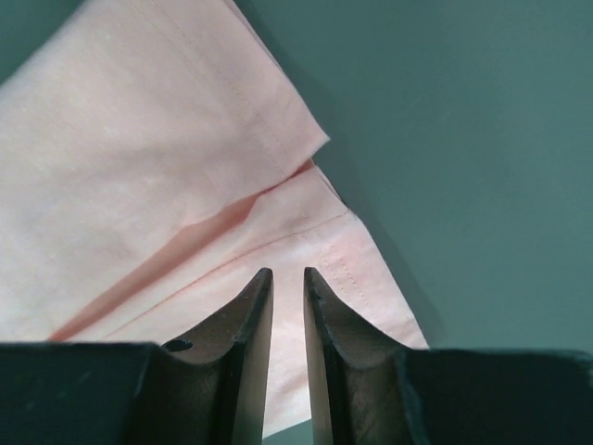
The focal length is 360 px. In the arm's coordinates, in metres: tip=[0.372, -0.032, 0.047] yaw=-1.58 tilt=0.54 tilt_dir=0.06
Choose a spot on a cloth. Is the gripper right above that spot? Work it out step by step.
Cloth: pixel (159, 141)
Where the gripper would land: (290, 250)
Error right in the image ≈ -0.056 m
Error up in the image ≈ 0.050 m
Image right, in the arm's axes = (cos(yaw), sin(yaw)) = (cos(-1.58), sin(-1.58)) = (-0.009, -1.000)
Image up, in the arm's axes = (-sin(yaw), cos(yaw)) = (1.000, -0.009)
Move = error right × image right + error up × image up = -0.056 × (-0.009, -1.000) + 0.050 × (1.000, -0.009) = (0.051, 0.056) m
New position = tip + move = (0.372, -0.032) + (0.051, 0.056) = (0.423, 0.024) m
Distance to move = √(0.051² + 0.056²) = 0.076 m
Lined up (within 0.02 m)? 0.076 ≥ 0.02, so no
